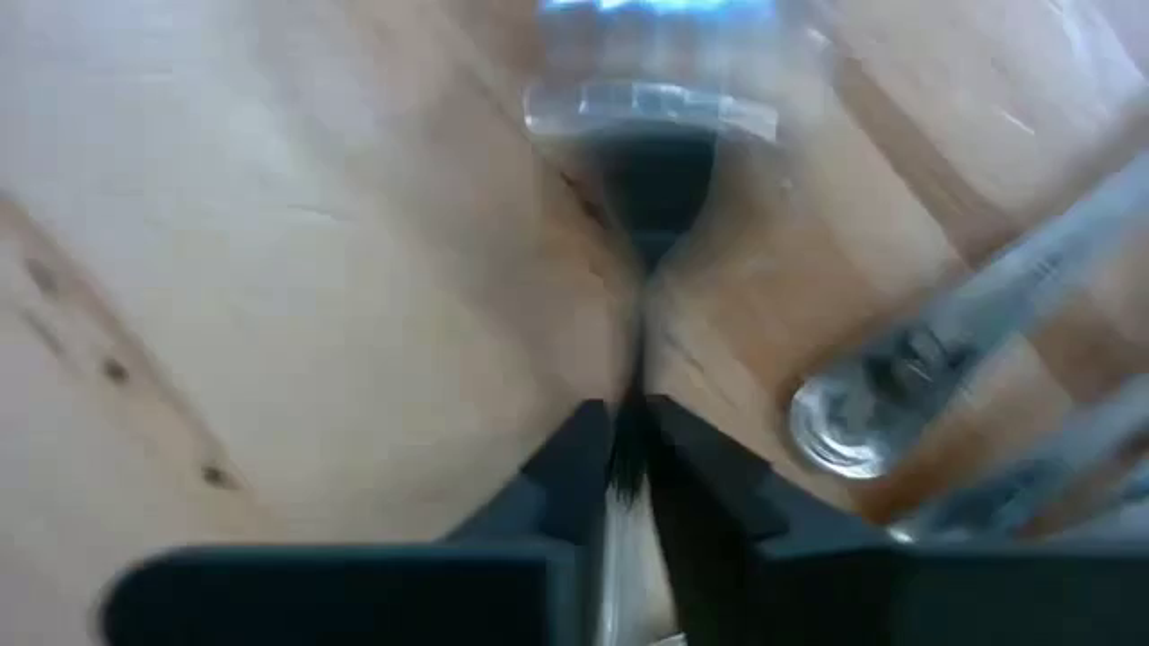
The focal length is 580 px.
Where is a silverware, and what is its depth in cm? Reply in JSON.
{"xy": [868, 404], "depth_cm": 10.6}
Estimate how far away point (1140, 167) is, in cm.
10.2
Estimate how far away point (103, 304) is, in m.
0.106
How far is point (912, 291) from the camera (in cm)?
10.5
